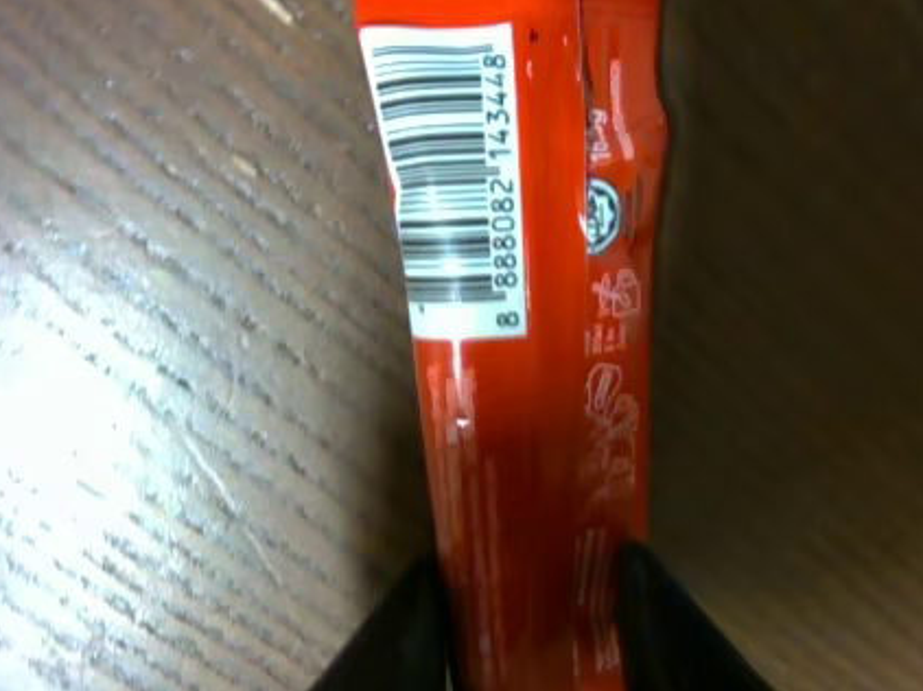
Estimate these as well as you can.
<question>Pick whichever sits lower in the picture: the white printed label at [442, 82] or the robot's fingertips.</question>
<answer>The robot's fingertips</answer>
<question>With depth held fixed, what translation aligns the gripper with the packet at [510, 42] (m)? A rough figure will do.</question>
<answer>Right by 0.00 meters, up by 0.07 meters</answer>
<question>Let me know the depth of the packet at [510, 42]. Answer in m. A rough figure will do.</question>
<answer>0.07 meters</answer>
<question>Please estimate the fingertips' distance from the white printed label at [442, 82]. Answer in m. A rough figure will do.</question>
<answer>0.07 meters</answer>
